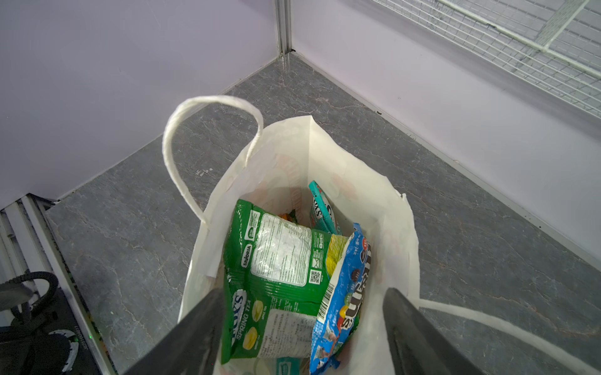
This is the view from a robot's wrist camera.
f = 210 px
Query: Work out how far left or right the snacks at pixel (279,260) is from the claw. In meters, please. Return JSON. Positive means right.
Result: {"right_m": -0.022}
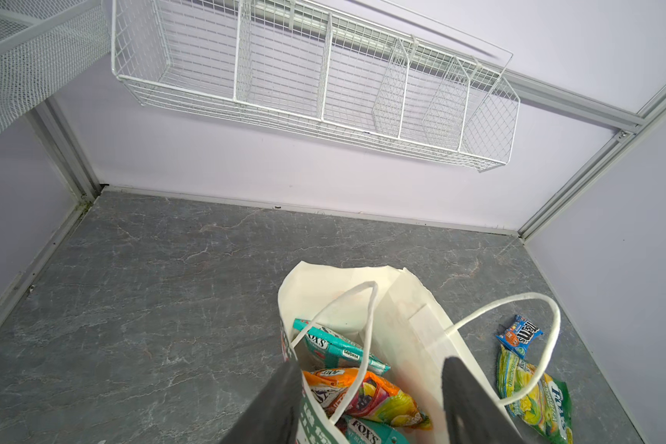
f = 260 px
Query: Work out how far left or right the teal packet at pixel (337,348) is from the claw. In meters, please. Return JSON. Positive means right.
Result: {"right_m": -0.035}
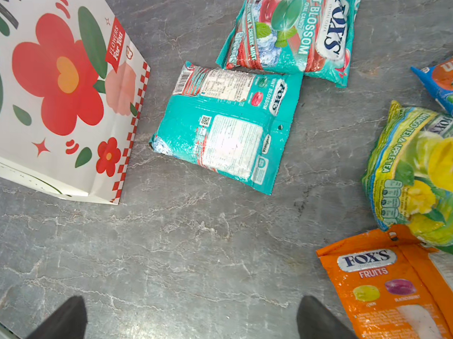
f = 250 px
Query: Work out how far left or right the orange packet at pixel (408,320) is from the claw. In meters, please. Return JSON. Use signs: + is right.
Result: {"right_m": 0.158}
